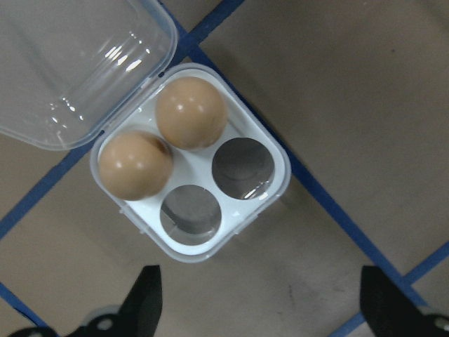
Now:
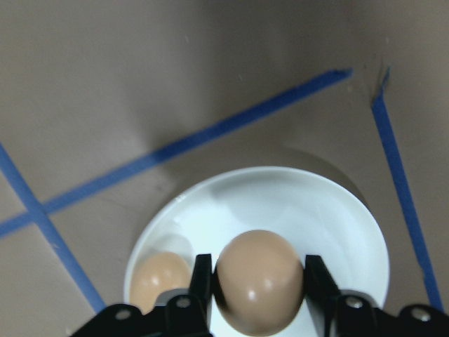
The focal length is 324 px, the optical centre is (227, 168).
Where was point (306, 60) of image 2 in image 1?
out of view
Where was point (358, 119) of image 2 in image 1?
out of view
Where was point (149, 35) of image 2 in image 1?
out of view
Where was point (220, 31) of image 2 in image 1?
out of view
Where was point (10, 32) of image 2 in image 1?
[383, 165]
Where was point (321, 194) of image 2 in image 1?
out of view
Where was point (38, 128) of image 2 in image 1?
[411, 230]
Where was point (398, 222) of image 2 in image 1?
out of view
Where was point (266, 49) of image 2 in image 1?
out of view
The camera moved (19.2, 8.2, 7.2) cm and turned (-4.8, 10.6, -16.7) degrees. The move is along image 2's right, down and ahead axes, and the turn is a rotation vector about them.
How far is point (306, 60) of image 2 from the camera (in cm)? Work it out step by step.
In image 1: out of view, so can't triangulate
Estimated depth: about 20.4 cm
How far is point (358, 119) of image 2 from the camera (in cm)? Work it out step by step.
In image 1: out of view, so can't triangulate
Estimated depth: about 21.6 cm
